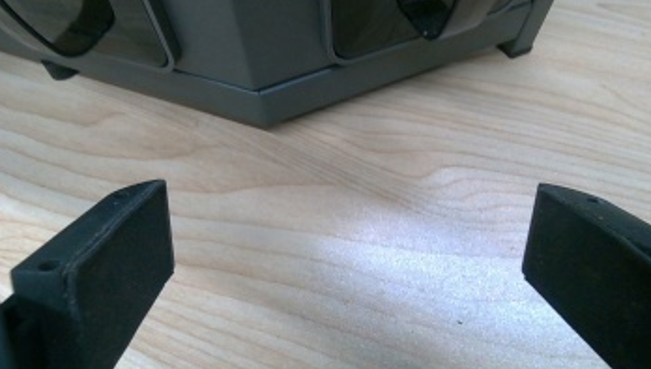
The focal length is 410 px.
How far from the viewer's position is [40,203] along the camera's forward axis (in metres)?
0.153

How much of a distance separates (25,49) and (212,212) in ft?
0.430

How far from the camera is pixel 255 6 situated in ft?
0.385

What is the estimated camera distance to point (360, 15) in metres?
0.133

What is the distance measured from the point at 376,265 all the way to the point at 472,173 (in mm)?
54

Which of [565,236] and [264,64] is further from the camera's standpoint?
[264,64]

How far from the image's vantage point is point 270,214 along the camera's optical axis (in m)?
0.151

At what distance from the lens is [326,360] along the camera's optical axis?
0.409 feet

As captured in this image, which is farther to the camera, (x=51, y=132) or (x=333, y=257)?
(x=51, y=132)

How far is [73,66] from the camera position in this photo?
0.179 m

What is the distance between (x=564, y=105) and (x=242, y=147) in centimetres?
13.9

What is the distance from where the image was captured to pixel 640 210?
0.498 feet

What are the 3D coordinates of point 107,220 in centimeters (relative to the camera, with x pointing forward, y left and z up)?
(7.1, 3.9, -0.6)

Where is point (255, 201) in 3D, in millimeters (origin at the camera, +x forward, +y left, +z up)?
(154, 27, -6)

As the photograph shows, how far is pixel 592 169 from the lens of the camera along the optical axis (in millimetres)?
161

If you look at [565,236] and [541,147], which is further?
[541,147]

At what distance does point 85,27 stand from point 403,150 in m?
0.124

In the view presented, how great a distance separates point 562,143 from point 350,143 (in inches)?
3.38

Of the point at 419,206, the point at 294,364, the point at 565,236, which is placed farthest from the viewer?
the point at 419,206

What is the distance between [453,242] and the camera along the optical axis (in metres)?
0.145

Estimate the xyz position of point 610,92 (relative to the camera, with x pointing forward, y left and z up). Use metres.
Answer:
(0.181, -0.126, 0.041)

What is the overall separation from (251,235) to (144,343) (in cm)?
4.8

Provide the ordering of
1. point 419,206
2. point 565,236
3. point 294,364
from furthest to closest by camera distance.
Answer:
1. point 419,206
2. point 294,364
3. point 565,236
